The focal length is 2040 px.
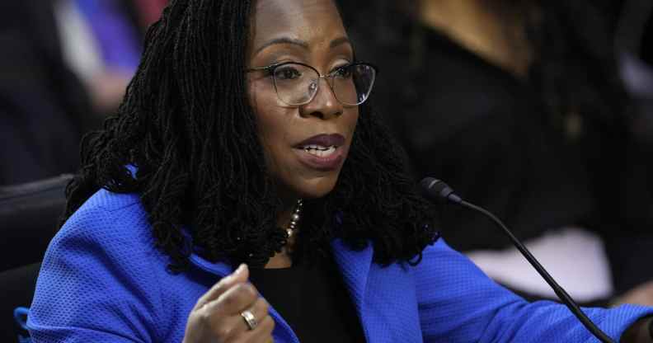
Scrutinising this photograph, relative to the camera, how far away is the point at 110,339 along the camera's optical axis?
2.39 meters

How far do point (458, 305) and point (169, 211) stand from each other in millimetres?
663

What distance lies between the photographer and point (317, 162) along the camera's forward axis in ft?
8.77

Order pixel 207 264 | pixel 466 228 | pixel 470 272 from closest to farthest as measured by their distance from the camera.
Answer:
pixel 207 264
pixel 470 272
pixel 466 228

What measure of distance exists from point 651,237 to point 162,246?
2.71 m

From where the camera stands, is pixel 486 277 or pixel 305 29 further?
pixel 486 277

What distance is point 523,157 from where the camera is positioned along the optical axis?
199 inches

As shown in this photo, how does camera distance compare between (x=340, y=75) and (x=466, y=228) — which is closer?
(x=340, y=75)

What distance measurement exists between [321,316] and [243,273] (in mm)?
768

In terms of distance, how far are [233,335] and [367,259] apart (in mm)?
802

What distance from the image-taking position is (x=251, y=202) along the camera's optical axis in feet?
8.66

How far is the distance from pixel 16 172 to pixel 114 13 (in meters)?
1.69

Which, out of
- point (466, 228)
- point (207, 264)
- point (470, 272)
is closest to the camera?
point (207, 264)

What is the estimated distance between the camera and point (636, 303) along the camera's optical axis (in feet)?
15.0

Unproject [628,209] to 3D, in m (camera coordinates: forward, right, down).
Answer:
(5.07, 0.75, 0.09)

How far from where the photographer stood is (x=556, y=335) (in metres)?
2.84

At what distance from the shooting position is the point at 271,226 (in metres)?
2.67

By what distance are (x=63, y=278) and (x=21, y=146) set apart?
3.76m

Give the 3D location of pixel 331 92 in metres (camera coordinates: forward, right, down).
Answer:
(2.70, 0.01, -0.10)

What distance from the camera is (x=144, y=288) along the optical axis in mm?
2490

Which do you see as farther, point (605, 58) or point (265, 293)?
point (605, 58)

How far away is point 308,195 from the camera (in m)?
2.72

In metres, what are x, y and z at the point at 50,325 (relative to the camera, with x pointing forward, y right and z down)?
(2.43, -0.33, 0.18)
